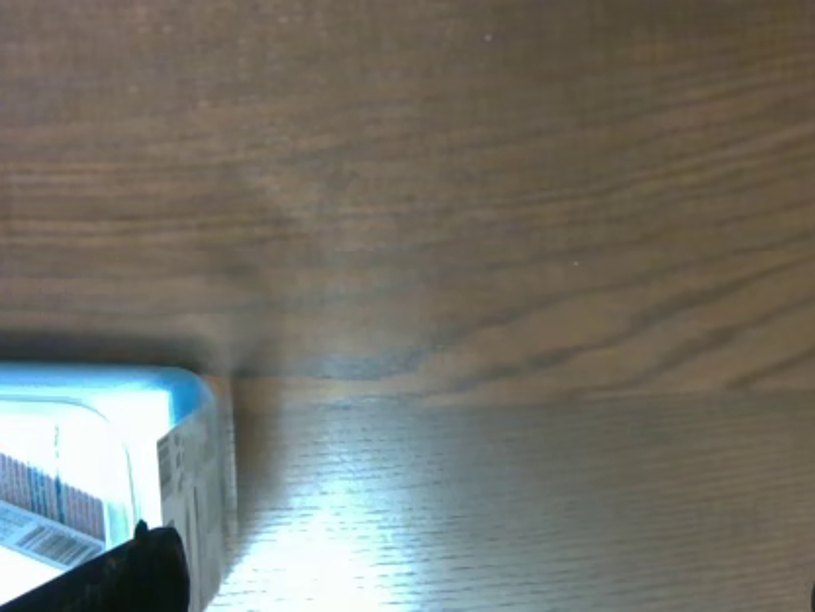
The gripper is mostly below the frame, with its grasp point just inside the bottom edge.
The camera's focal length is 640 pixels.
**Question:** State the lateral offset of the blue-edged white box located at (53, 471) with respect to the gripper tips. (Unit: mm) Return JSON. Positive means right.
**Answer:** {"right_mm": -178}

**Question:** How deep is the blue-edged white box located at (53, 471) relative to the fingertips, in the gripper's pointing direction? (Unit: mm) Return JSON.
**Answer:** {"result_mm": 134}

